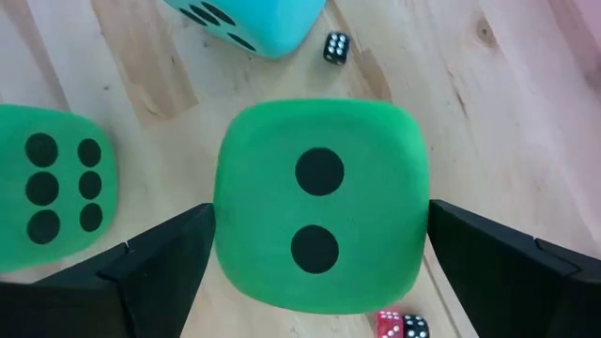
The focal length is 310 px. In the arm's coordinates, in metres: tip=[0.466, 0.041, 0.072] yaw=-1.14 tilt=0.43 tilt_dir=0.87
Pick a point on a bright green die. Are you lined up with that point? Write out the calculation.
Bright green die: at (319, 203)
Going straight down, the gripper lands at: (329, 220)
Gap right in the image ≈ -0.003 m
Gap up in the image ≈ 0.006 m
Image right, in the arm's axes = (cos(yaw), sin(yaw)) = (cos(-1.14), sin(-1.14)) = (0.418, -0.909)
Image up, in the arm's axes = (-sin(yaw), cos(yaw)) = (0.909, 0.418)
Move = gap right × image right + gap up × image up = -0.003 × (0.418, -0.909) + 0.006 × (0.909, 0.418) = (0.004, 0.005) m
Goal = tip + move = (0.466, 0.041) + (0.004, 0.005) = (0.470, 0.046) m
Length of the move = √(0.004² + 0.005²) = 0.006 m
Lined up (within 0.02 m)? 0.006 < 0.02, so yes
